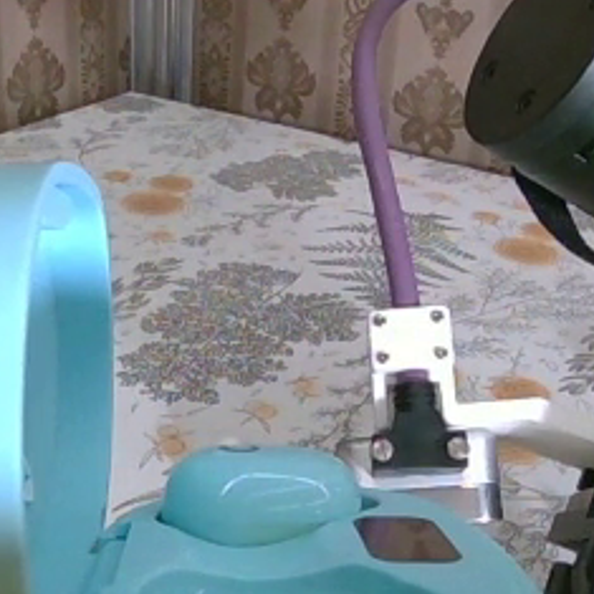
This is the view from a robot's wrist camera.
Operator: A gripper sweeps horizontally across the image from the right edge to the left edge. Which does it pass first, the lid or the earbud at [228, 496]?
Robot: The earbud.
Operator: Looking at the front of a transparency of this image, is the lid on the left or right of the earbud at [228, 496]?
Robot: Left.
